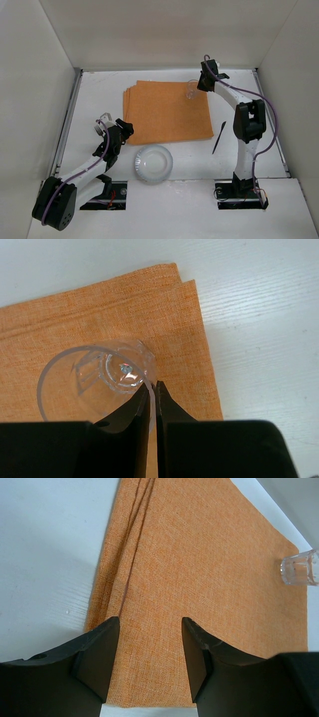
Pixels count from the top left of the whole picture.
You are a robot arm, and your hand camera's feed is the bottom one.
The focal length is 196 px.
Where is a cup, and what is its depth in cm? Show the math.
Position in the image: (300, 567)
Opposite edges: (299, 553), (299, 584)
Size in pixels = 584 − 553 = 31 px
True size ≈ 6.6 cm
Depth = focal length × true size ÷ size in pixels = 196 × 6.6 ÷ 31 = 41.7 cm
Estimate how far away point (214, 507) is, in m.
0.325
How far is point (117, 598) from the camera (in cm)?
18.8
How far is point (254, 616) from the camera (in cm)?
35.0
